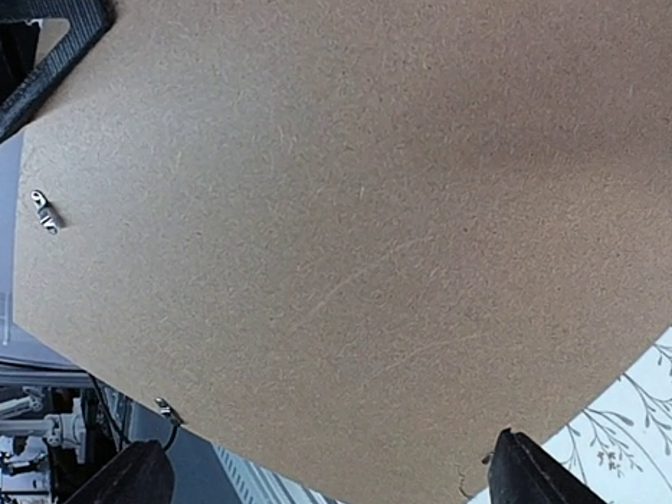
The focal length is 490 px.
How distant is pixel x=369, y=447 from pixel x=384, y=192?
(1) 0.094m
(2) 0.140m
(2) 0.140m
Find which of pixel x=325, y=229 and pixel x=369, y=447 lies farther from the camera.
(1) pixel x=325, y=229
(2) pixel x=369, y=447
(2) pixel x=369, y=447
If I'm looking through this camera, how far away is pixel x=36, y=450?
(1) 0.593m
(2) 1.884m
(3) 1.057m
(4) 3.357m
(4) 3.357m
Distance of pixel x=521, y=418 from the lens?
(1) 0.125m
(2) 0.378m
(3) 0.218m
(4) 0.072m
(3) 0.218m
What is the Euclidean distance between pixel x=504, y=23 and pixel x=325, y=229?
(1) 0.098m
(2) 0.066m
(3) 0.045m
(1) 0.098m
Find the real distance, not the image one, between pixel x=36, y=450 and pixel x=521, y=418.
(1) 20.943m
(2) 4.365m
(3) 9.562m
(2) 4.365m
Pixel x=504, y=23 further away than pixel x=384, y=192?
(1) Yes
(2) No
(2) No
